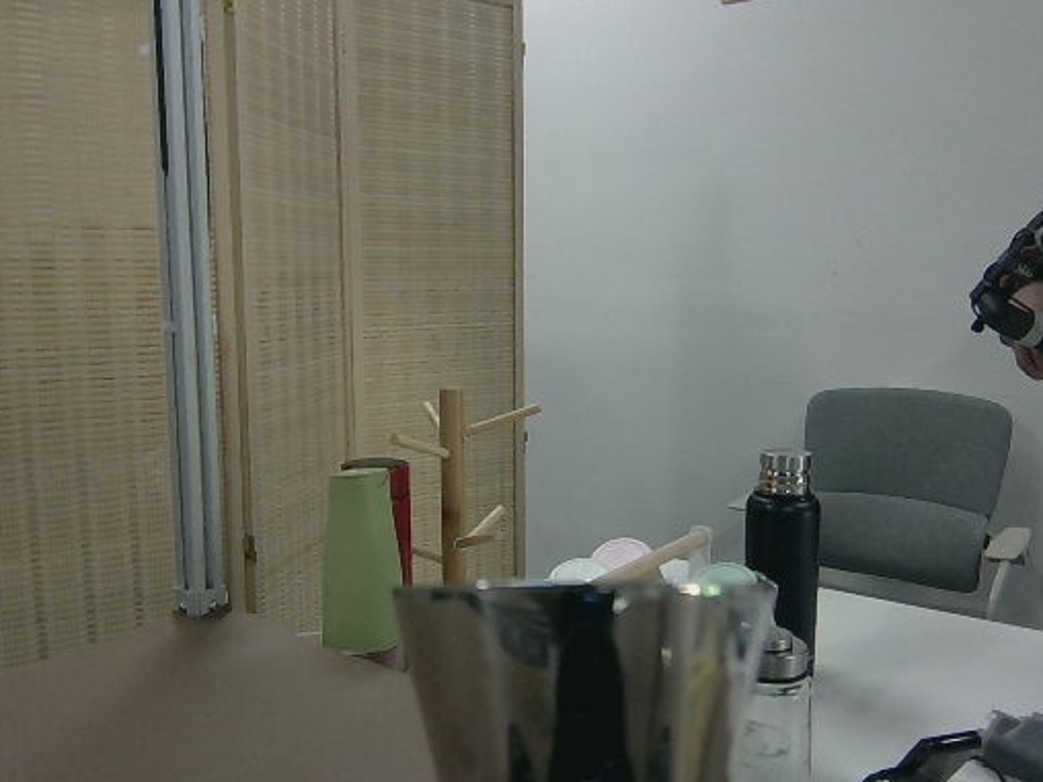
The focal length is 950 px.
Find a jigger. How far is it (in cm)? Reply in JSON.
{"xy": [584, 705], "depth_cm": 16.7}
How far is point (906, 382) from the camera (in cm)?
227.7
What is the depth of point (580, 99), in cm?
270.9
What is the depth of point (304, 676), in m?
0.706
